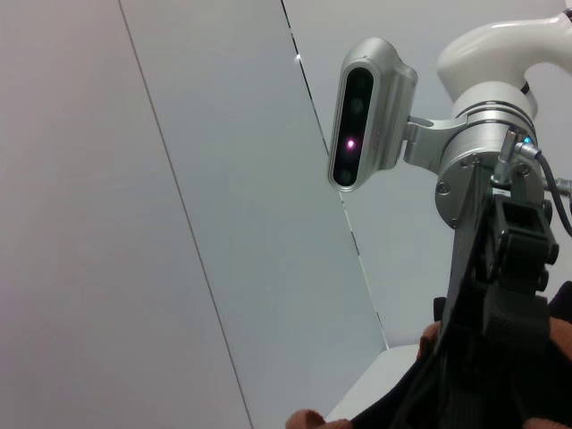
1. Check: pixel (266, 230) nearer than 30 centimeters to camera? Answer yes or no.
no
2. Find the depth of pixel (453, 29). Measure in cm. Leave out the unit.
82.3
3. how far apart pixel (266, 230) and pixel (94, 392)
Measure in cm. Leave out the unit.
33.2
